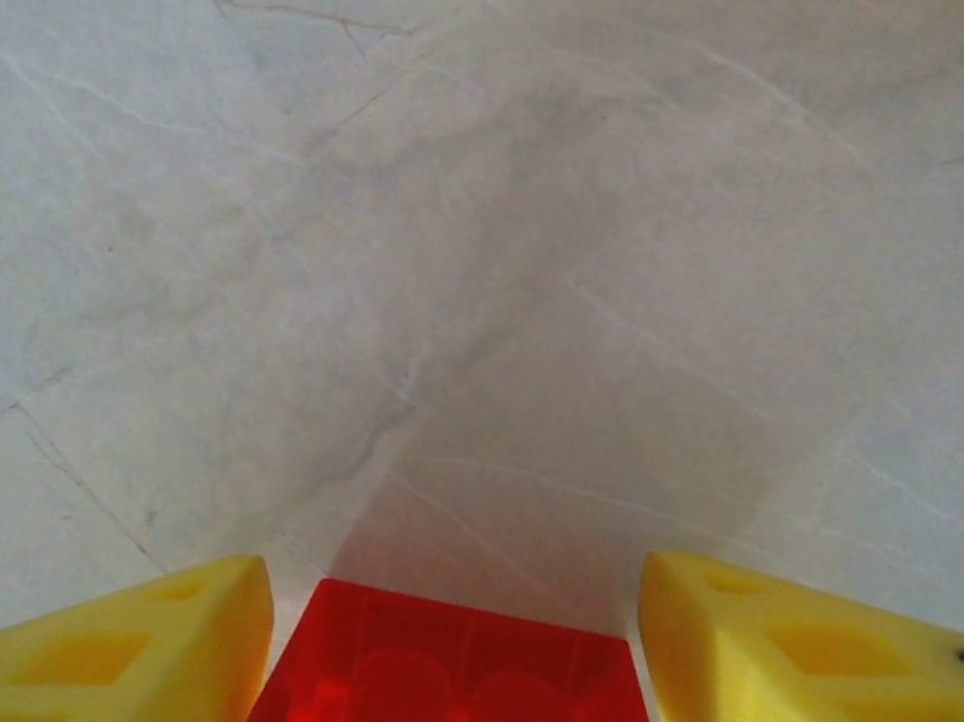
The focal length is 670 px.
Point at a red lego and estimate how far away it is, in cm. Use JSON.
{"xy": [377, 665], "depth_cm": 8.2}
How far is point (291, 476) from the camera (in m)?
0.099
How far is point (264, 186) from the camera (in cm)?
9.2
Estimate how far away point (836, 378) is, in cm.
8.8
